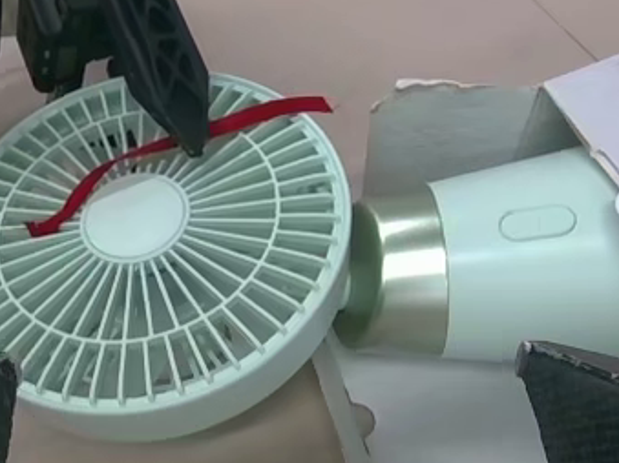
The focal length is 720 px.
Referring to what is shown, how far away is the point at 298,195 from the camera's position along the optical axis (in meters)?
0.242

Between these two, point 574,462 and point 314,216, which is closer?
point 574,462

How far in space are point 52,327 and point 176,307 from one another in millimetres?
40

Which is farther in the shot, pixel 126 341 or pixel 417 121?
pixel 417 121

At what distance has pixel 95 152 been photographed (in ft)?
0.862

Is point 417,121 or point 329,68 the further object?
point 329,68

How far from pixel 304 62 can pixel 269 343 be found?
234mm

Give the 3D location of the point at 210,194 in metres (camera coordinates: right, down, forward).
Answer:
(-0.034, -0.012, 0.247)

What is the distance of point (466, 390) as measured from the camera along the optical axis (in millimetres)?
278

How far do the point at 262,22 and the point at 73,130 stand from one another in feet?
0.644

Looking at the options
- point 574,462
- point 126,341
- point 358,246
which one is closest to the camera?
point 574,462

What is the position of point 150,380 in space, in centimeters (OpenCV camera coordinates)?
(-4.6, 4.3, 20.4)

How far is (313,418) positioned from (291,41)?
234 mm

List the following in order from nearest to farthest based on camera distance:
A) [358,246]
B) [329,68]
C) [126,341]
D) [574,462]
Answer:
[574,462], [126,341], [358,246], [329,68]

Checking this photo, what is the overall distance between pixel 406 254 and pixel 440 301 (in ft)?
0.063

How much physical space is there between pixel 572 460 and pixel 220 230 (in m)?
0.162

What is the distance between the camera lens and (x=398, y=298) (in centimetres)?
24.4

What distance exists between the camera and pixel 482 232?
0.799ft

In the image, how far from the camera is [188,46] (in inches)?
10.11

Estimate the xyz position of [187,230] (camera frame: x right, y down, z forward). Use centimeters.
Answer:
(-4.0, 0.0, 23.6)

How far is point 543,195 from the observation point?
9.73 inches

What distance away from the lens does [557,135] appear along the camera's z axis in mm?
285

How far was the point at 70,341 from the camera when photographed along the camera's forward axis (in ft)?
0.698
